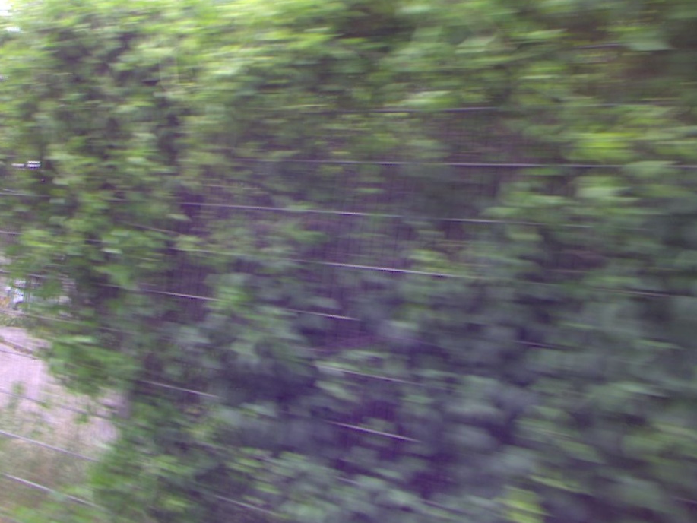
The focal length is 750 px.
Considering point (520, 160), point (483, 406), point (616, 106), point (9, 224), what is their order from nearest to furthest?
point (483, 406)
point (616, 106)
point (520, 160)
point (9, 224)

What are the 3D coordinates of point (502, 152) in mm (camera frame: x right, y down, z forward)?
(539, -372, 2771)

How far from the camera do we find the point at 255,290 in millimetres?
3071

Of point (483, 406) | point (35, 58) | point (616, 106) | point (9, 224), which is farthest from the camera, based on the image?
point (9, 224)

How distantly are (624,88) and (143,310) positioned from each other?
2065mm

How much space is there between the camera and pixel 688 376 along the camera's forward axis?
2.40m

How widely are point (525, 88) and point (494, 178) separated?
0.33 metres

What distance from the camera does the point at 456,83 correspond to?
291cm

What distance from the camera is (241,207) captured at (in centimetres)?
330

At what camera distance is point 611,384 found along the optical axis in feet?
8.13

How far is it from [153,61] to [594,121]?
1838 millimetres

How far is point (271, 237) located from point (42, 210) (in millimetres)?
1276

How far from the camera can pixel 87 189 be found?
3.45m

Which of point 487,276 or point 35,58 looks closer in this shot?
point 487,276

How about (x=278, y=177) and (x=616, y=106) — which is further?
(x=278, y=177)

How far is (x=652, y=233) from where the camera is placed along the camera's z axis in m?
2.46

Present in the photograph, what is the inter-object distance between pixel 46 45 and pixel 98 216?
77cm

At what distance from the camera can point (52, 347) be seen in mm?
3260

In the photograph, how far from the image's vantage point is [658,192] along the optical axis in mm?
2481

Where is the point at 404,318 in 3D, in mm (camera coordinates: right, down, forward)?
(191, 195, 2667)

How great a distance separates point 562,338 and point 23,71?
8.65ft

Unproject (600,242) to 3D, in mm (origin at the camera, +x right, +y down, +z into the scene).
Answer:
(818, -55, 2575)

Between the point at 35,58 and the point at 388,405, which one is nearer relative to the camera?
the point at 388,405
